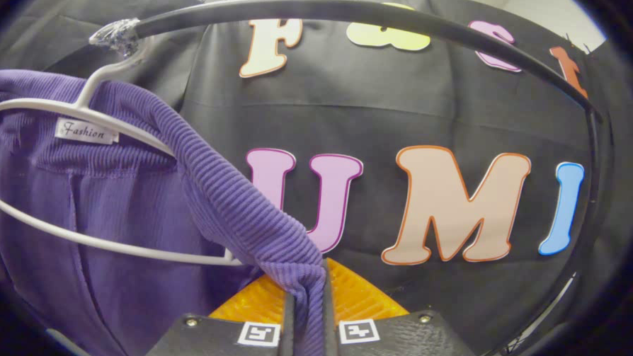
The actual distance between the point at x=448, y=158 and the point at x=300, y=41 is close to 0.56 metres.
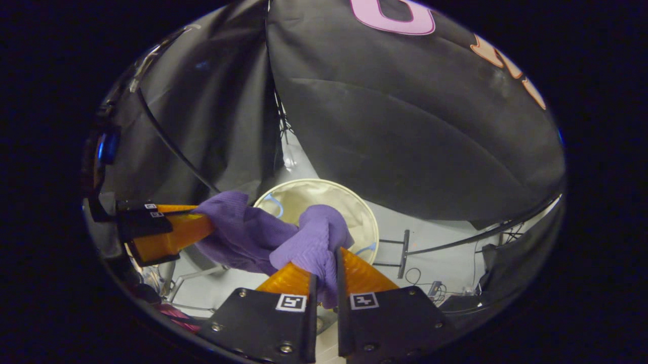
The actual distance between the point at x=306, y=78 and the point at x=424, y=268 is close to 1.13 metres.
